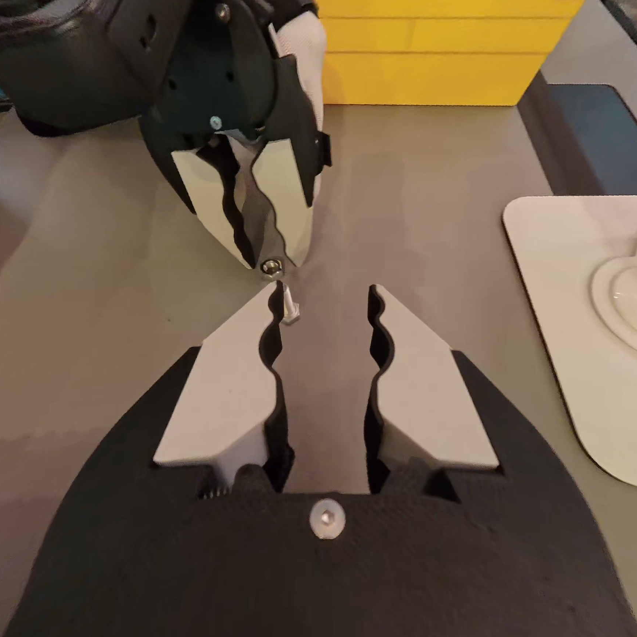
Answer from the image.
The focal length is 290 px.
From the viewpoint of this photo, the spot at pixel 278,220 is 19.4cm away.
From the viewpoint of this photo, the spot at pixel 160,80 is 8.7cm away.
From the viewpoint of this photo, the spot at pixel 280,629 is 3.9cm away.
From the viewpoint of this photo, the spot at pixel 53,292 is 24.0cm away.
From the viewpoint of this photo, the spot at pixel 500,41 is 26.5cm away.
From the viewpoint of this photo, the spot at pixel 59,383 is 20.9cm away.
